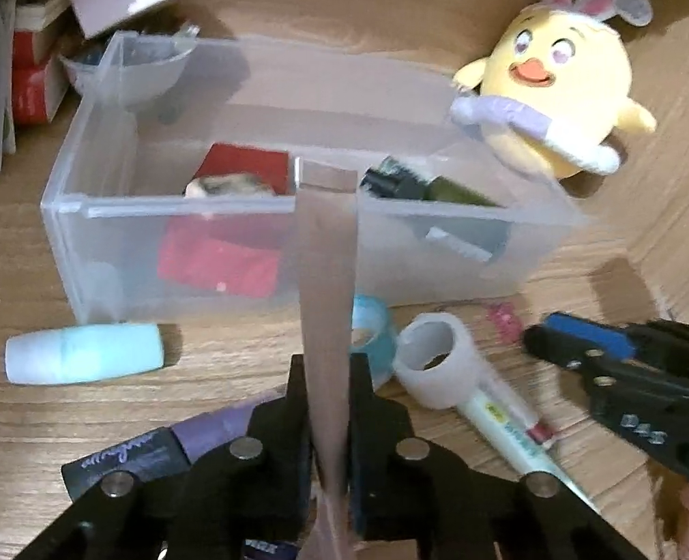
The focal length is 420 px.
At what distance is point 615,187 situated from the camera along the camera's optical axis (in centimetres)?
37.8

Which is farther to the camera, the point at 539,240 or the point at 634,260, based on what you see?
the point at 634,260

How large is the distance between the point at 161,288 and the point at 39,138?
0.190 metres

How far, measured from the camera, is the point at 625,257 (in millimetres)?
361

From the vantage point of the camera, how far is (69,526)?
52 millimetres

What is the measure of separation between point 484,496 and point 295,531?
0.118 feet

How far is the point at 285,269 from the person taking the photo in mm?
174

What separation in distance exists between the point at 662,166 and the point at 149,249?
0.442 m

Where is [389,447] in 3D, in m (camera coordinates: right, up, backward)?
(0.009, -0.035, -0.083)

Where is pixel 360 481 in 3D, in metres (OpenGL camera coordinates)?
(0.003, -0.038, -0.073)

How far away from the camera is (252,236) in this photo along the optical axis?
0.491ft

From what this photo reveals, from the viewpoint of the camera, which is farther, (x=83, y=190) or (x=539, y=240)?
(x=539, y=240)

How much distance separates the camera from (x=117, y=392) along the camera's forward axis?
152mm

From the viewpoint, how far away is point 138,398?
0.155 meters

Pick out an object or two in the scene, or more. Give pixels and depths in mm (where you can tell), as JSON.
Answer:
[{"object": "small bar", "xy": [230, 187]}, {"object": "mint tube", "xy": [83, 355], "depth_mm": 144}, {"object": "red packet", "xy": [223, 258], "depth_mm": 156}, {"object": "pale pink tube", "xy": [325, 285]}, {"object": "purple-black tube", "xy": [141, 452], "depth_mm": 120}, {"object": "clear plastic bin", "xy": [141, 213]}]

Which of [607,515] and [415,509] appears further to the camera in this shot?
[607,515]

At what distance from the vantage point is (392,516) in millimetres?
66

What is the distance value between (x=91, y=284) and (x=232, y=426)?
0.076 m
